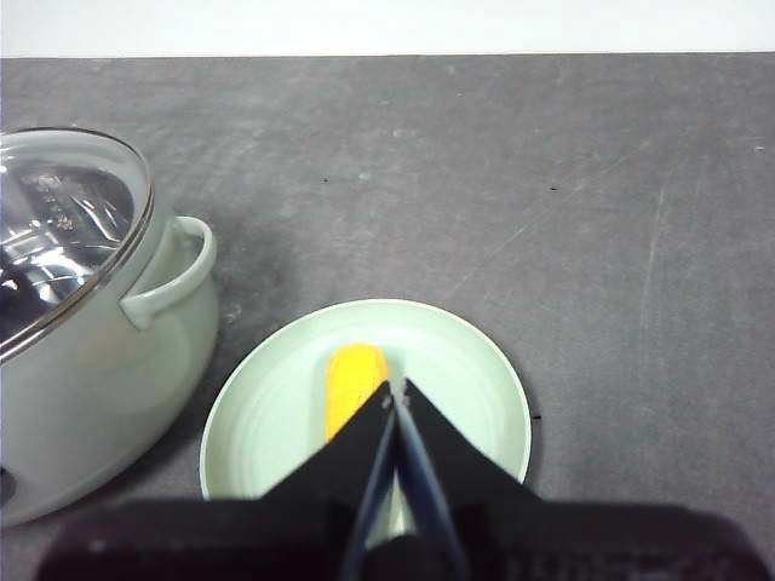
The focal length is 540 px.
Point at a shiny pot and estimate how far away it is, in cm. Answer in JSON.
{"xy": [109, 305], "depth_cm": 28.3}
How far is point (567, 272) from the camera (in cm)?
43.6
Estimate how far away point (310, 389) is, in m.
0.38
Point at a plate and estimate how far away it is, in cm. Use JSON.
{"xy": [264, 423], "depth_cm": 36.3}
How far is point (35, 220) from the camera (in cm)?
41.0
